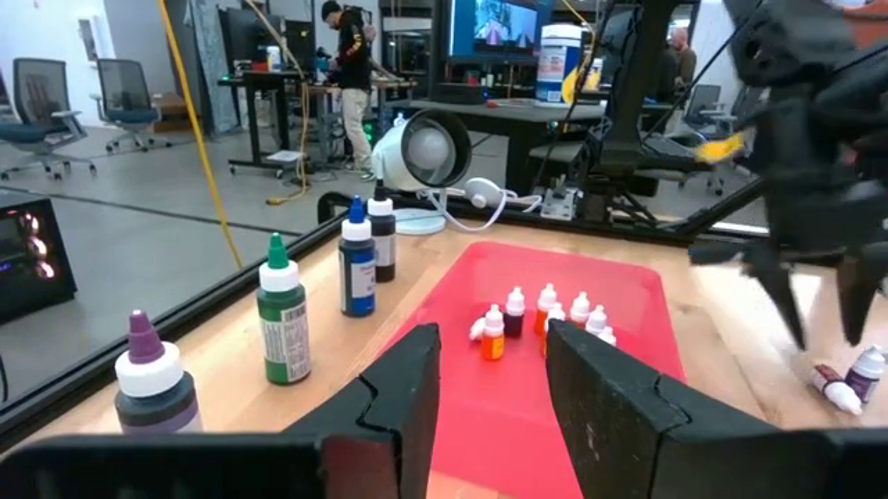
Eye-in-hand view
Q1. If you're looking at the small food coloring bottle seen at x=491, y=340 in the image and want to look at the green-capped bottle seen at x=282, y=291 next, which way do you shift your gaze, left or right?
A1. Left

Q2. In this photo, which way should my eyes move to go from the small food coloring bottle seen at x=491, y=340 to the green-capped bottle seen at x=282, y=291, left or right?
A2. Left

